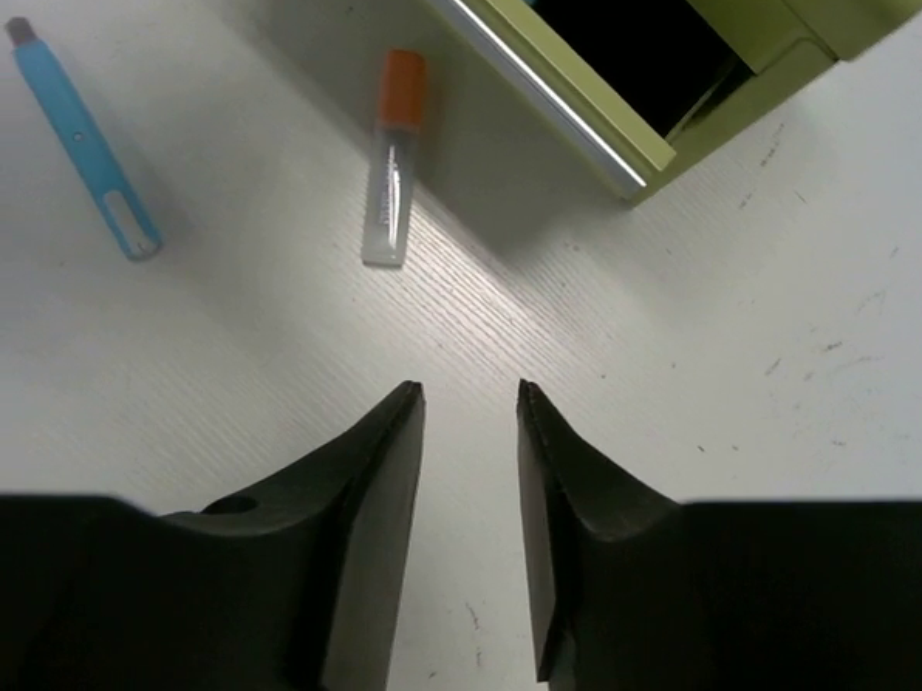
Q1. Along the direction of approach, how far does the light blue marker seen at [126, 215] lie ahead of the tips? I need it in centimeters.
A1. 15.5cm

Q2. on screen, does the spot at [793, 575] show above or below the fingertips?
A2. below

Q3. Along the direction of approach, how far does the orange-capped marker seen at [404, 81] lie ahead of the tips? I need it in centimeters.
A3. 23.2cm

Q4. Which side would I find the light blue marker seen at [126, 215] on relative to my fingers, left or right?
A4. left

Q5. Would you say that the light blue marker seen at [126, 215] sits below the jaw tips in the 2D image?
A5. no

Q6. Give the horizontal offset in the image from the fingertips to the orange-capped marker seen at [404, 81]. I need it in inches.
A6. left 1.8in

